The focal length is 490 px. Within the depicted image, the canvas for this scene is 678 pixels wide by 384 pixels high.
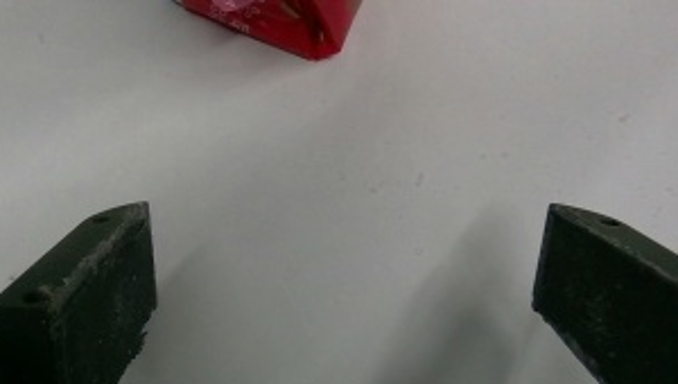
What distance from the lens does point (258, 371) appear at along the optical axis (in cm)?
9.8

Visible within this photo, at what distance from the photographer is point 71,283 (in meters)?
0.06

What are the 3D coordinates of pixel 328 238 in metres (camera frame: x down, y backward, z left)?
(0.011, -0.115, 0.003)

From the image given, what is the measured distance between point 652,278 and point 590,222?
0.01m

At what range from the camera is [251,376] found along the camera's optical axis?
3.81 inches

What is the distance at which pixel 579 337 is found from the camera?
84mm

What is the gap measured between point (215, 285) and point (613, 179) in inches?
4.19

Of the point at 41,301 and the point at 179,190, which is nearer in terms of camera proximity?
the point at 41,301

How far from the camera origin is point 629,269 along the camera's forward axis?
0.07 metres

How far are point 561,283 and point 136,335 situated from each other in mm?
77

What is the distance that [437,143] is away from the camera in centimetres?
13.3

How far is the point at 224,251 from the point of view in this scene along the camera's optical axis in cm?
10.9

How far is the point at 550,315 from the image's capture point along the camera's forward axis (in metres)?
0.10

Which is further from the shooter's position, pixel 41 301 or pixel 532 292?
pixel 532 292

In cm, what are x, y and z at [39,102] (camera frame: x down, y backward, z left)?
(-2.3, -12.2, 7.8)

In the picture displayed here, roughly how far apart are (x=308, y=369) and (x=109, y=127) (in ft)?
0.25

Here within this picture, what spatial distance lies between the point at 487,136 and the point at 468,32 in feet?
0.13

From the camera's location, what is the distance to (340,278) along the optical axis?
110 mm

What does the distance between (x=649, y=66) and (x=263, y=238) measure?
13.3 centimetres

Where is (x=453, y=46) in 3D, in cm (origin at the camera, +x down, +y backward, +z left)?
(-4.4, -15.3, -3.4)

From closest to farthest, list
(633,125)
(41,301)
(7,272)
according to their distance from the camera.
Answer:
(41,301) < (7,272) < (633,125)

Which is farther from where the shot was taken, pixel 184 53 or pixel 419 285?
pixel 184 53

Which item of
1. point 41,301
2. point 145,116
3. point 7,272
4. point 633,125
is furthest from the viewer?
point 633,125
